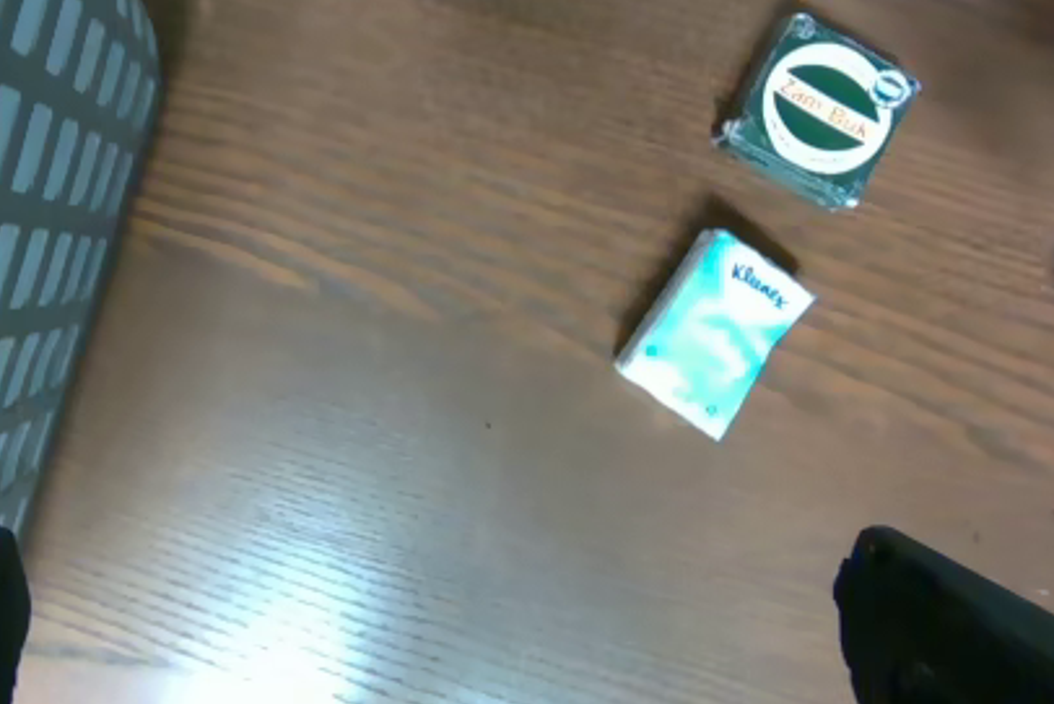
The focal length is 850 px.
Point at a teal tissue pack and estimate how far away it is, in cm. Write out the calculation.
Position in the image: (733, 302)
Opposite edges: (666, 403), (762, 258)
Span in the image = √((762 - 666)² + (403 - 258)²) = 174 px
Physical span ≈ 7.3 cm
Distance from the camera = focal length · physical span / span in the image = 850 · 7.3 / 174 = 35.7 cm
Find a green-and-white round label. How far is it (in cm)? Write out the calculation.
Position in the image: (829, 94)
Opposite edges: (767, 78), (886, 137)
Span in the image = √((886 - 767)² + (137 - 78)²) = 133 px
Physical span ≈ 5.6 cm
Distance from the camera = focal length · physical span / span in the image = 850 · 5.6 / 133 = 35.8 cm
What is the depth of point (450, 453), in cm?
37.9
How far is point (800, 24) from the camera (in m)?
0.36
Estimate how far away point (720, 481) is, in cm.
37.6
